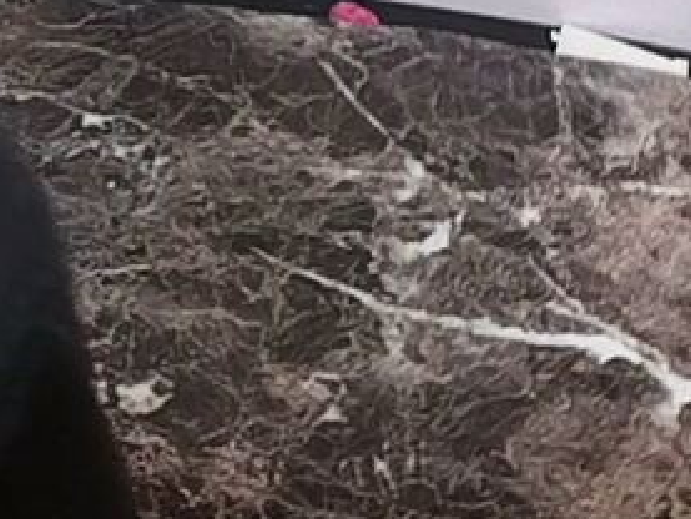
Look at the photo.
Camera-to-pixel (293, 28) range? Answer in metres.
Estimated at 0.334 m.
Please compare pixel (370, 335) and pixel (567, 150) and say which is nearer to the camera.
Pixel (370, 335) is in front.
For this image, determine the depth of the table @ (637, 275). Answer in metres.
0.287 m, roughly.
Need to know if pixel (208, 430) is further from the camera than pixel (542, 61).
nope
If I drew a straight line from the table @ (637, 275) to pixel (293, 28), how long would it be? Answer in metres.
It's about 0.164 m.
